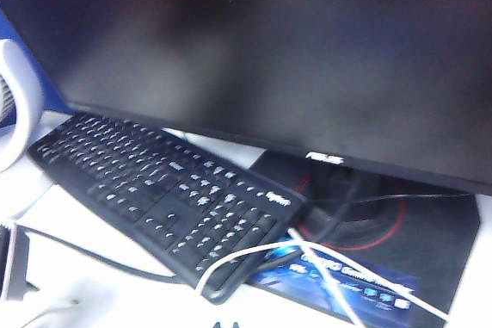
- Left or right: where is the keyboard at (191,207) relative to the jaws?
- The answer is left.
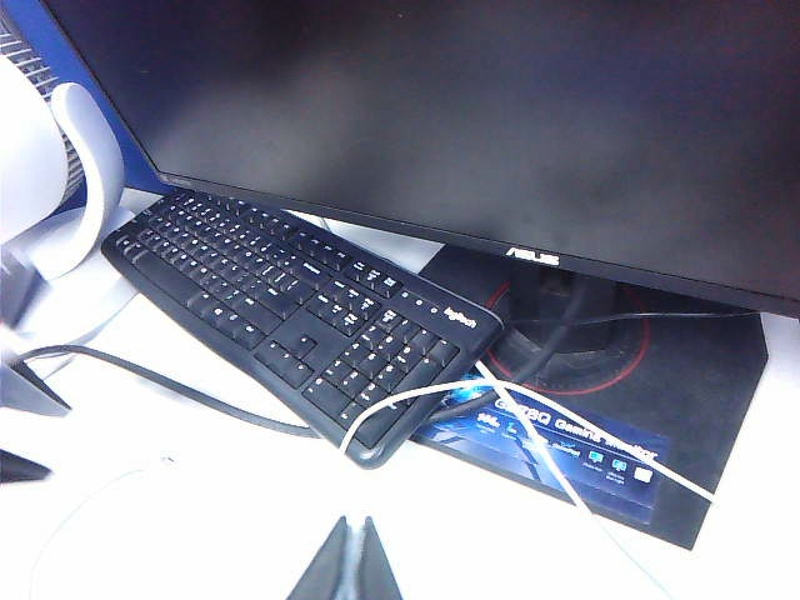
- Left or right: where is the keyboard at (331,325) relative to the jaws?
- The answer is left.
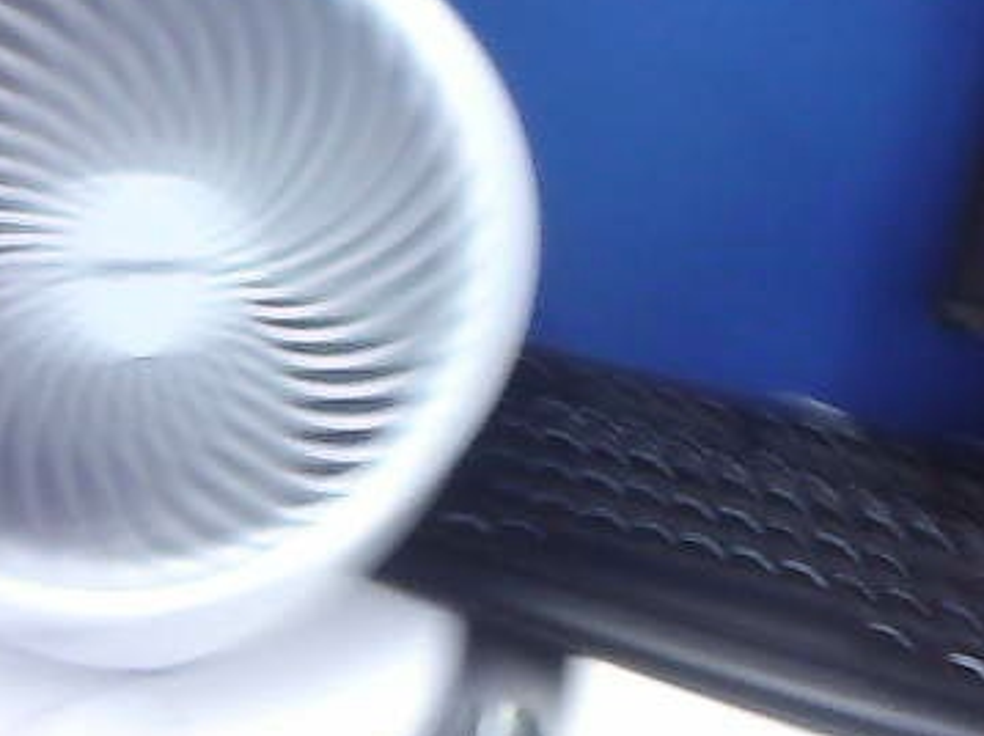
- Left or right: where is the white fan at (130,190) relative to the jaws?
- The answer is left.
